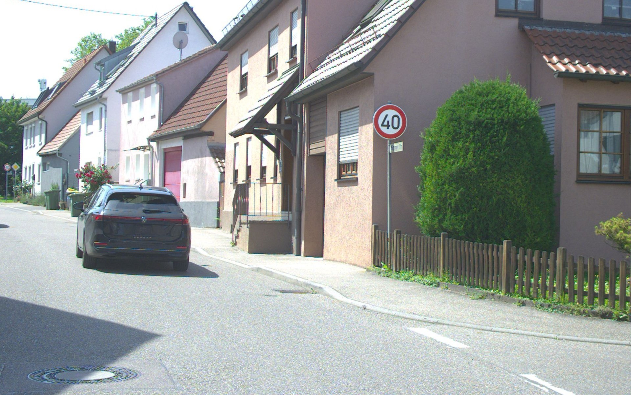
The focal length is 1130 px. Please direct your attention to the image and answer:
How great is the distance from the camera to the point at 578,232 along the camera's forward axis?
19.0 m

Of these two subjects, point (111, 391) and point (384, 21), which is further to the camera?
point (384, 21)

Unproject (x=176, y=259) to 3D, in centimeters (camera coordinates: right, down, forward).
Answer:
(-221, 106, 1822)

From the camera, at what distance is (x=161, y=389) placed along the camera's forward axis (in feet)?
27.3

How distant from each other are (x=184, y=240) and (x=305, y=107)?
759 centimetres

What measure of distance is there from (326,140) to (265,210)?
701 centimetres

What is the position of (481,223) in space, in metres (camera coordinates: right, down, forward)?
(2.59, 0.46, 17.35)

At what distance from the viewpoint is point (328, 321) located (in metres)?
13.3

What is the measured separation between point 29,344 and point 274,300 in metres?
5.35

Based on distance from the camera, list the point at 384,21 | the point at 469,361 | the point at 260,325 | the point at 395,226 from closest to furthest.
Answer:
1. the point at 469,361
2. the point at 260,325
3. the point at 395,226
4. the point at 384,21

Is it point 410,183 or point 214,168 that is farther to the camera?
point 214,168

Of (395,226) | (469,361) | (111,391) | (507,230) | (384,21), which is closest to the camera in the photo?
(111,391)

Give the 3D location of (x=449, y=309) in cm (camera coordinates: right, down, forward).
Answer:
(174, 148, 1445)

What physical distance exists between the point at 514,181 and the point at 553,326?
14.9ft

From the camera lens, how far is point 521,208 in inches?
683

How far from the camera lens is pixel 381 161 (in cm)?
1954

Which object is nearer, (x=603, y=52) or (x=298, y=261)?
(x=603, y=52)

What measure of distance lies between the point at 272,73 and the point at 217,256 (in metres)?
7.06

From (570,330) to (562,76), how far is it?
7.57 metres

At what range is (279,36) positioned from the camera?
29.3 metres

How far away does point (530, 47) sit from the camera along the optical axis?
66.3 ft

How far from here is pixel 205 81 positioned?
46.7m

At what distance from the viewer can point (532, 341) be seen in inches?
480
